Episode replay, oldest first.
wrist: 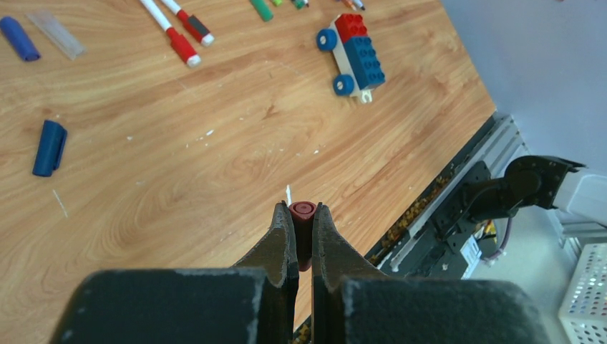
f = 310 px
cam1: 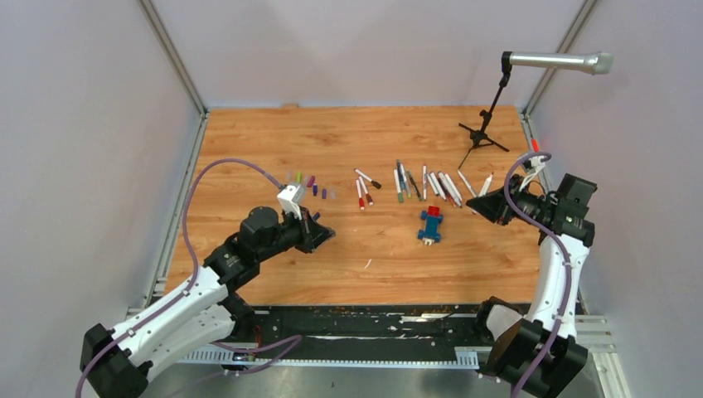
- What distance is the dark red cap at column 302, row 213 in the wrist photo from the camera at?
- About 0.128 meters from the camera.
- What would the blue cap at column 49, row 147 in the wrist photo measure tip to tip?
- That's around 0.041 meters.
